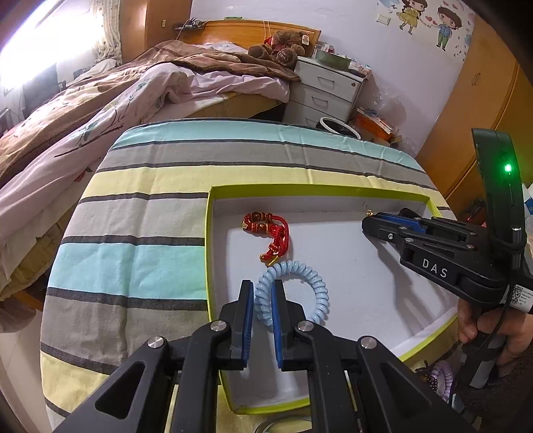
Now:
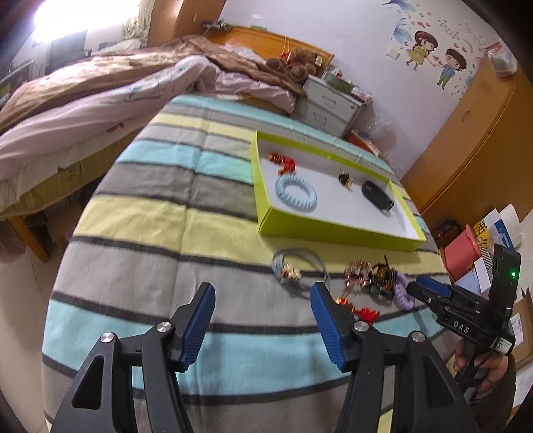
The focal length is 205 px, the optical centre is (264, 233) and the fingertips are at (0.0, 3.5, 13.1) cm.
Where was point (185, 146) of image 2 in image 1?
[112, 242]
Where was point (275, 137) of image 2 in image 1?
[252, 185]
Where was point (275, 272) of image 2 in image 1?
out of view
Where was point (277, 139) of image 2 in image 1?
[256, 189]
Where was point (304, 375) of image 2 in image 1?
out of view
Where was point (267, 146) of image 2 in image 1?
[241, 203]
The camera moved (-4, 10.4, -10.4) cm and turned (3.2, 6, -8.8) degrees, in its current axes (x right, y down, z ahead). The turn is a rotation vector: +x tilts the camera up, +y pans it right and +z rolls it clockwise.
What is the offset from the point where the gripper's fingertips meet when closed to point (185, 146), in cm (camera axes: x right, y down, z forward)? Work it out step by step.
Same point in image 1: (112, 242)
Lens distortion: too large to triangulate
Depth ~ 22.7 cm
Right of the camera ~ -9.9 cm
Down from the camera ~ -10.9 cm
Offset = (right, down, depth) - fingertips = (-9.9, -10.9, 22.7) - (0.0, 3.5, 13.1) = (-9.9, -14.4, 9.6) cm
If I closed now, would that point be between the fingertips? no
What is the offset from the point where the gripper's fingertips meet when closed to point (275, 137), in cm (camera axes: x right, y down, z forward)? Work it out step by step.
Same point in image 1: (252, 185)
Lens distortion: too large to triangulate
Depth ~ 26.4 cm
Right of the camera ~ 1.6 cm
Down from the camera ~ -13.5 cm
Offset = (right, down, depth) - fingertips = (1.6, -13.5, 26.4) - (0.0, 3.5, 13.1) = (1.6, -17.0, 13.3) cm
If I closed now, would that point be between the fingertips? no
